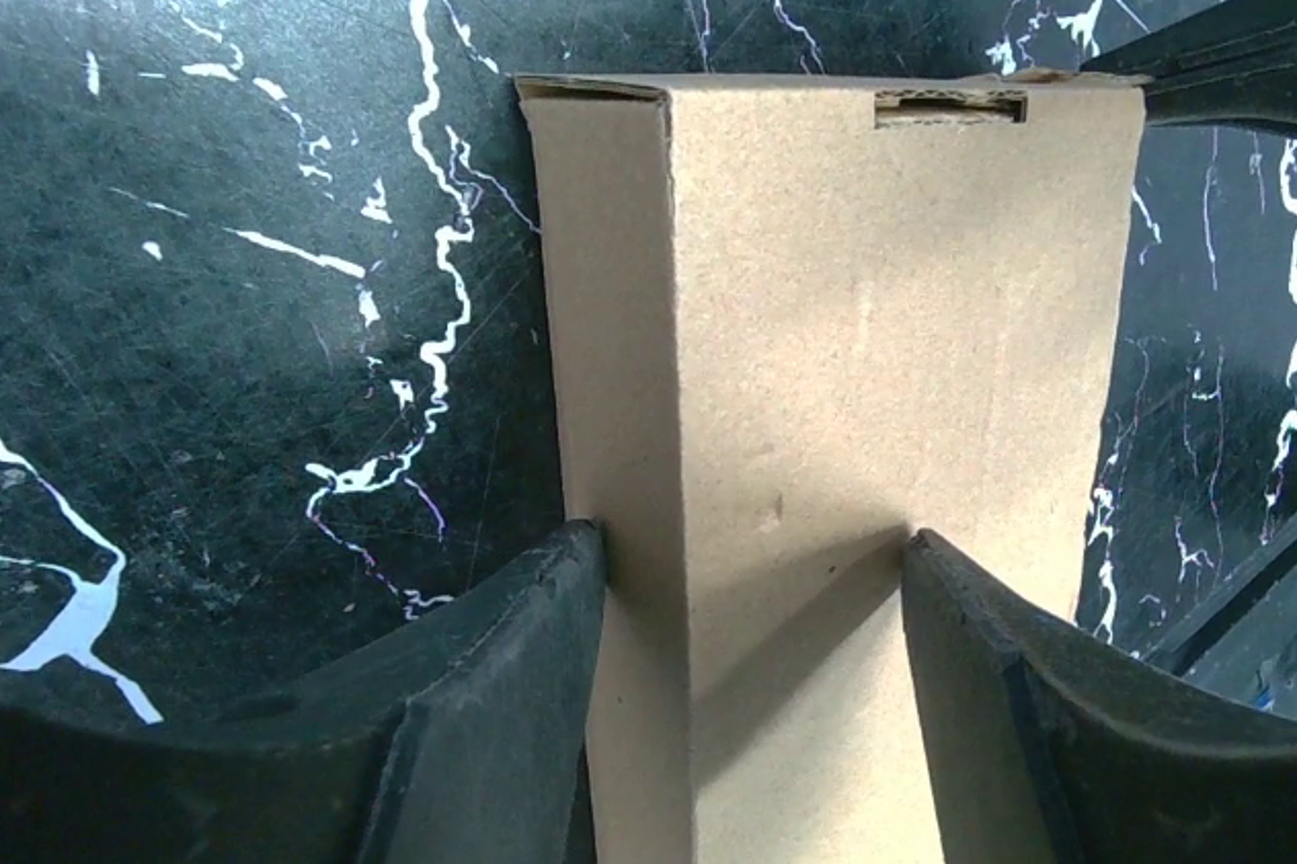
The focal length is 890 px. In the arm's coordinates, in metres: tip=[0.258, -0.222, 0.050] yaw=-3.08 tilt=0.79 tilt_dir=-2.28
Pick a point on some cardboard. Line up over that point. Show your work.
Cardboard: pixel (836, 241)
Where the gripper would land: (749, 540)
Gap right in the image ≈ 0.001 m
Gap up in the image ≈ 0.051 m
Image right, in the arm's axes = (cos(yaw), sin(yaw)) = (cos(-3.08), sin(-3.08)) = (-0.998, -0.062)
Image up, in the arm's axes = (-sin(yaw), cos(yaw)) = (0.062, -0.998)
Move = gap right × image right + gap up × image up = 0.001 × (-0.998, -0.062) + 0.051 × (0.062, -0.998) = (0.002, -0.051) m
Target = tip + move = (0.258, -0.222) + (0.002, -0.051) = (0.260, -0.273) m
Distance to move = √(0.002² + (-0.051)²) = 0.051 m
Lined up before the move (within 0.02 m)? 0.051 ≥ 0.02, so no
